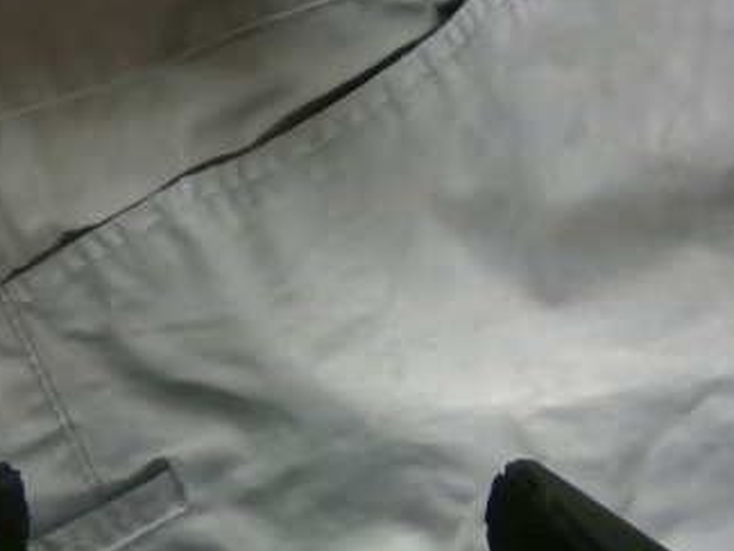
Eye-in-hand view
Could you work out the distance between the spot at (x=703, y=452) and the spot at (x=540, y=175)?
(A) 0.220 m
(B) 0.119 m
B
Tell me the depth offset from the spot at (x=107, y=427) to the spot at (x=703, y=452).
(A) 0.053 m
(B) 0.188 m
(C) 0.124 m
(D) 0.081 m
D
In this picture, how far from the camera is the spot at (x=23, y=257)?
(A) 0.174 m
(B) 0.081 m
(C) 0.038 m
(D) 0.374 m
A
Using depth, how far is the spot at (x=356, y=373) from the spot at (x=23, y=257)?
(A) 0.098 m
(B) 0.021 m
(C) 0.035 m
(D) 0.059 m
A
What's the depth of the spot at (x=356, y=373) in this frame?
(A) 0.085 m
(B) 0.345 m
(C) 0.216 m
(D) 0.135 m
C
